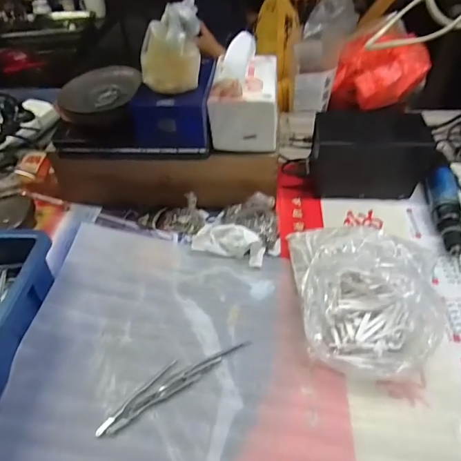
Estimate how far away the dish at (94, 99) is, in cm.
54.9
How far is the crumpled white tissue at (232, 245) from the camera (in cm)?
53.5
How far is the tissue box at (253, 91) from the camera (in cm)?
54.9
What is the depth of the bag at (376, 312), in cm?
44.8
